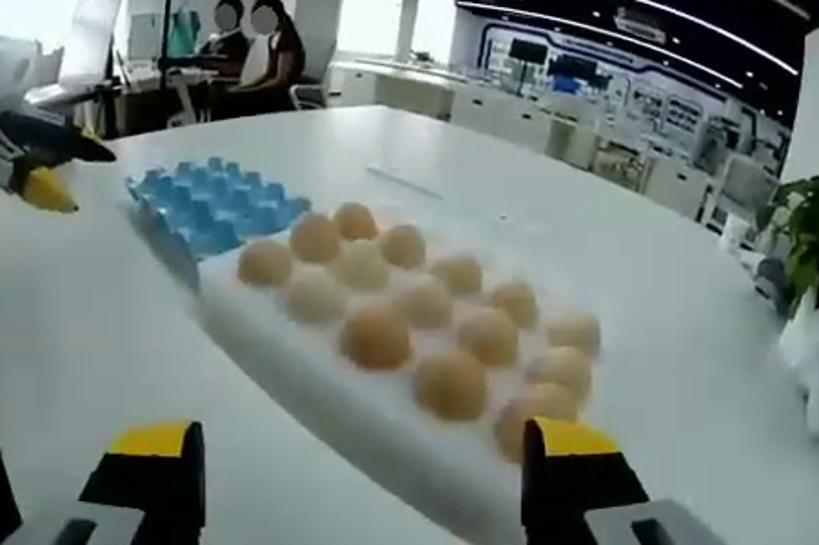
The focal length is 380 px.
Which side of the round beige egg seen at <266, 260> would you tap to send it toward the middle of the picture, left or right?
left

If the camera had to dodge the blue egg tray seen at <207, 206>, which way should it dodge, left or right?
right

